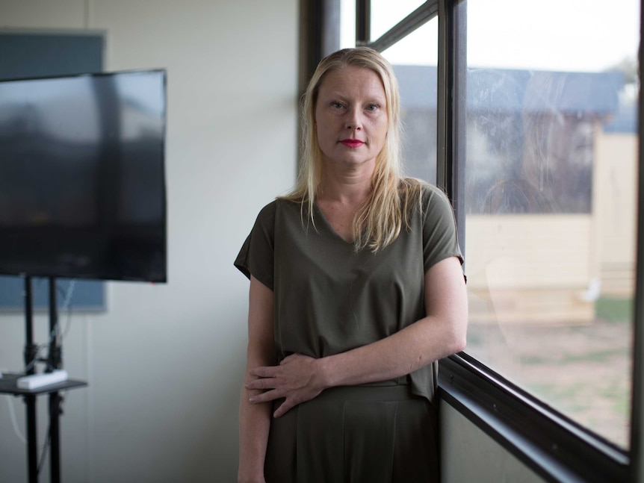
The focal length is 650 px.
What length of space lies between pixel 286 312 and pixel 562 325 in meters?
0.54

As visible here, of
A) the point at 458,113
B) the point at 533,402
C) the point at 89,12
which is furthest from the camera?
the point at 89,12

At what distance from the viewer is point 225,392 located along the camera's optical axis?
324 centimetres

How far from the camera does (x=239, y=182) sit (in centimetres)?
320

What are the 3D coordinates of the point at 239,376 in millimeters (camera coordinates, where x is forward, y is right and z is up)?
(3242, -410, -671)

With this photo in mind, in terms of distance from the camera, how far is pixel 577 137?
3.76 ft

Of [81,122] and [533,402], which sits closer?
[533,402]

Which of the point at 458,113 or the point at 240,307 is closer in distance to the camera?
the point at 458,113

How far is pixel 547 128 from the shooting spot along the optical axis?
1252mm

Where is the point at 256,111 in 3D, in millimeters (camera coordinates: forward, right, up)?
(3209, -321, 639)

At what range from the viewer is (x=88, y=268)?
7.86ft

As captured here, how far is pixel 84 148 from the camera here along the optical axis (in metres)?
2.42

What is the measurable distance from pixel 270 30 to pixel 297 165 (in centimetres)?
66

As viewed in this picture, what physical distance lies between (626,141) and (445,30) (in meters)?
0.81

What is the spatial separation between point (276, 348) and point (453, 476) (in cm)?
46

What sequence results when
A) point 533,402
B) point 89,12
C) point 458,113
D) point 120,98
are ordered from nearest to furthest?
point 533,402, point 458,113, point 120,98, point 89,12

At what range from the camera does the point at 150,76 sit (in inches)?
90.6

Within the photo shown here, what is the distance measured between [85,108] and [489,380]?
1.78m

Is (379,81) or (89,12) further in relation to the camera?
(89,12)

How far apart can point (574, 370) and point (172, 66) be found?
254 cm

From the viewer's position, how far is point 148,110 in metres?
2.31

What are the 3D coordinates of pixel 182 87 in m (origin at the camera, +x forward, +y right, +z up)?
(3.16, -0.67, 0.74)

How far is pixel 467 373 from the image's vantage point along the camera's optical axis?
1516mm
